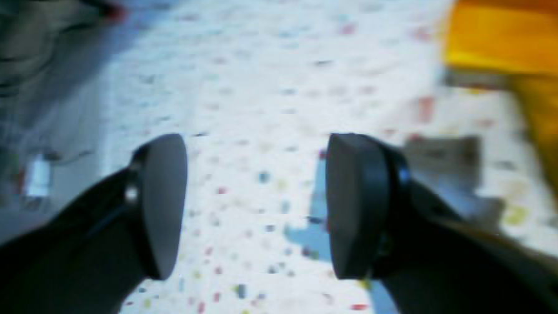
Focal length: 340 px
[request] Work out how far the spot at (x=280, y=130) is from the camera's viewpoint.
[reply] Somewhere near 33.0cm.
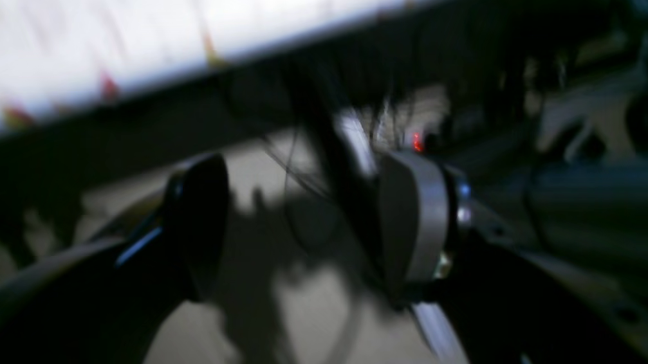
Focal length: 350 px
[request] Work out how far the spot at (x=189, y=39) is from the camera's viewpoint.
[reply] Somewhere near 17.2cm.
